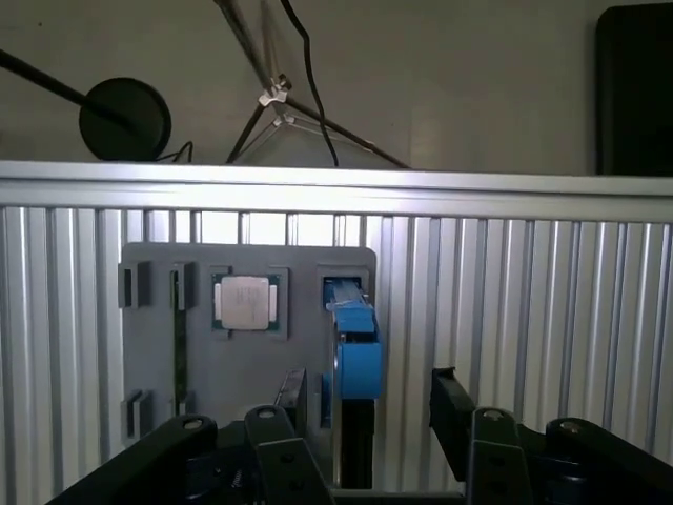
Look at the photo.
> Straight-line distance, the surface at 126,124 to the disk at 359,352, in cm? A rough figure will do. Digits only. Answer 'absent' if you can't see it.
117
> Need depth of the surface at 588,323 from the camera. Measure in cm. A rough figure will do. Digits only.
36
